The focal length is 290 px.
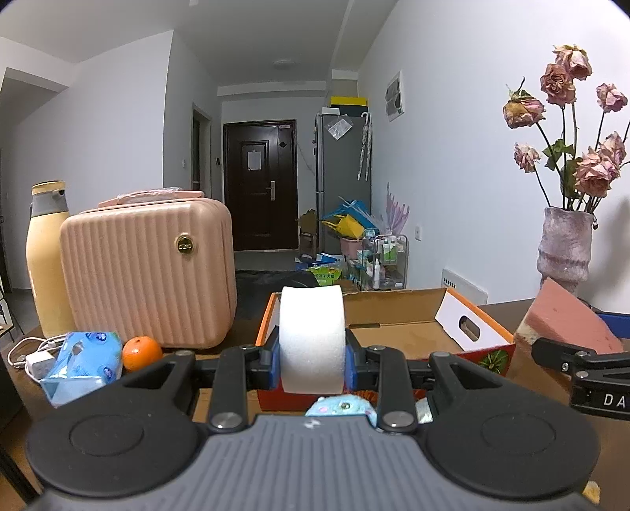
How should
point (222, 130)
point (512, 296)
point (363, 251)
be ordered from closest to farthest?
point (512, 296)
point (363, 251)
point (222, 130)

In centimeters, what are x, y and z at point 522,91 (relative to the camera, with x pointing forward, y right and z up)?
(29.5, 30.5, 25.0)

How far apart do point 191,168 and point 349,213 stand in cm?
191.7

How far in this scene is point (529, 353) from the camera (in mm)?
158

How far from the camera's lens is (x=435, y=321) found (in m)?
0.532

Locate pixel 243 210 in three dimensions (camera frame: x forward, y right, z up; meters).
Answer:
(4.647, -1.143, 0.840)

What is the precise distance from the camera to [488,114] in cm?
94.6

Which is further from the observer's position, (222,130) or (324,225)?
(222,130)

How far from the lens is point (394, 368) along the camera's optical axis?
0.087m

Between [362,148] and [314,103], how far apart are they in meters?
2.007

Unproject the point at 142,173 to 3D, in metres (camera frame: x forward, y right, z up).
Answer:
(2.294, -1.573, 0.816)

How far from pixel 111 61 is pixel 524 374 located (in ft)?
11.949

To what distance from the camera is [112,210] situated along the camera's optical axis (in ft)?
1.234

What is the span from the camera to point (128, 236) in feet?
1.217

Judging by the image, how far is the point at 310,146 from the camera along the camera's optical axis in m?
4.465

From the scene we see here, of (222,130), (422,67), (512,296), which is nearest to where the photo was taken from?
(512,296)

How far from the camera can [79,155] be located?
2.144m

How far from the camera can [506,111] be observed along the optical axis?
1.022 ft

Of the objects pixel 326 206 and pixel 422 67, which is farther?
pixel 326 206

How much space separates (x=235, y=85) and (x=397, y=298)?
458.8 cm

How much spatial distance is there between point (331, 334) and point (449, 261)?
1.486 metres

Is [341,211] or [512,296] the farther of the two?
[341,211]

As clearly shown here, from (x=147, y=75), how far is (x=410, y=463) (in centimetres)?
314.2
